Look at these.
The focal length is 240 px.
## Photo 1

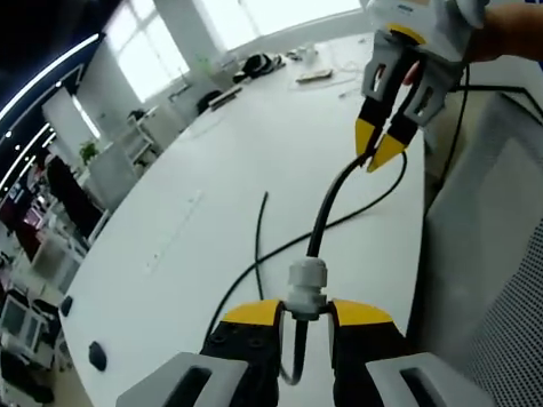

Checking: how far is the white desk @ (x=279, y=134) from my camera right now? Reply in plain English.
That's 72.3 centimetres.
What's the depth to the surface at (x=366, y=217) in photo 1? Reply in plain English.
39.1 centimetres from the camera.
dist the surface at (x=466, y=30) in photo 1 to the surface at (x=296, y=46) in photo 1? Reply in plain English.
Around 230.5 centimetres.
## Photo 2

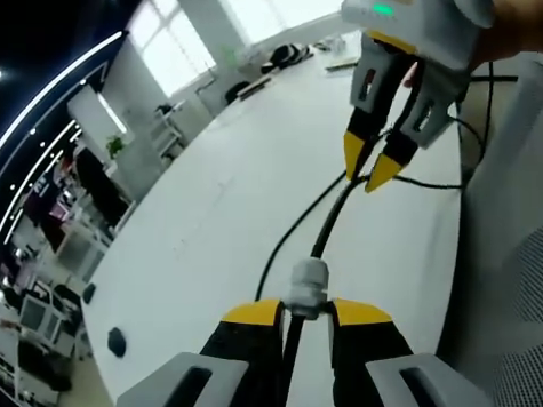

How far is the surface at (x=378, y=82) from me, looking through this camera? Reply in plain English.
The camera is 14.6 centimetres from the surface at (x=378, y=82).
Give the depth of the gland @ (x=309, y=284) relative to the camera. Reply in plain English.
The camera is 11.4 centimetres from the gland @ (x=309, y=284).
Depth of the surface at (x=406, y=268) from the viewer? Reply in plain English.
Roughly 27.9 centimetres.
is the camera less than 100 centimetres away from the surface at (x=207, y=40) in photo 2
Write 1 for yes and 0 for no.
0
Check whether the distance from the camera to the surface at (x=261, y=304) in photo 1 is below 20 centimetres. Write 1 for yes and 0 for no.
1
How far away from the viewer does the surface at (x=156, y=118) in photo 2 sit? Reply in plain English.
Estimated at 280.3 centimetres.
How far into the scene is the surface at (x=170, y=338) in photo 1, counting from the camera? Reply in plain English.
39.4 centimetres from the camera.
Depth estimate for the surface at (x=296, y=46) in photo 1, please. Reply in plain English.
The surface at (x=296, y=46) in photo 1 sits about 193.4 centimetres away.
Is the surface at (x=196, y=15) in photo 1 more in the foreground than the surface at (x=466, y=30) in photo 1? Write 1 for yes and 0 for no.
0
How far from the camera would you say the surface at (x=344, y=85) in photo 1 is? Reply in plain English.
About 79.1 centimetres from the camera.
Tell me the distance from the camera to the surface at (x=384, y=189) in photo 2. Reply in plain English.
Roughly 38.4 centimetres.
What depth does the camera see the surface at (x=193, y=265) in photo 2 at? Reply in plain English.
I'd say 51.9 centimetres.
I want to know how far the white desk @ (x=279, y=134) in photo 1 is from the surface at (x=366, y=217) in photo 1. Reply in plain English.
Estimated: 43.1 centimetres.
